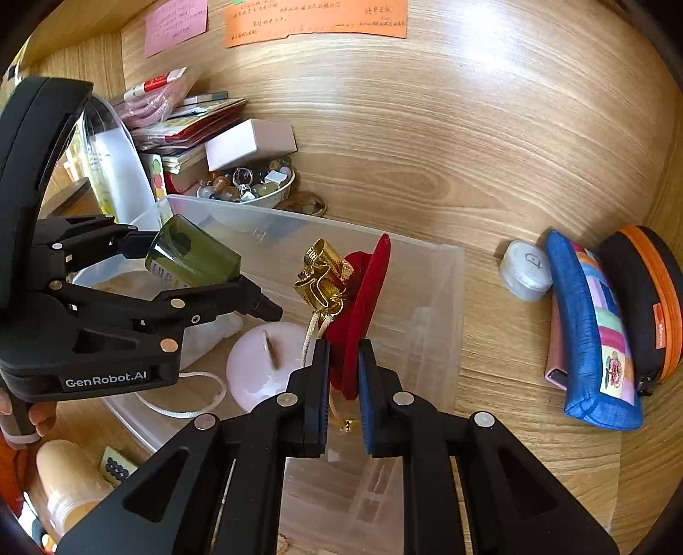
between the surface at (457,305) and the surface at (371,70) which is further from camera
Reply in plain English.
The surface at (371,70) is the farther one.
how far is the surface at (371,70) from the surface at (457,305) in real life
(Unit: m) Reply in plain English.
About 0.226 m.
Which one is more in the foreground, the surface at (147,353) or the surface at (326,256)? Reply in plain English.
The surface at (147,353) is nearer.
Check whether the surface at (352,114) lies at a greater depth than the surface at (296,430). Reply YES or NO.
YES
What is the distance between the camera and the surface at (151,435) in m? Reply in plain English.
It's 0.129 m away.
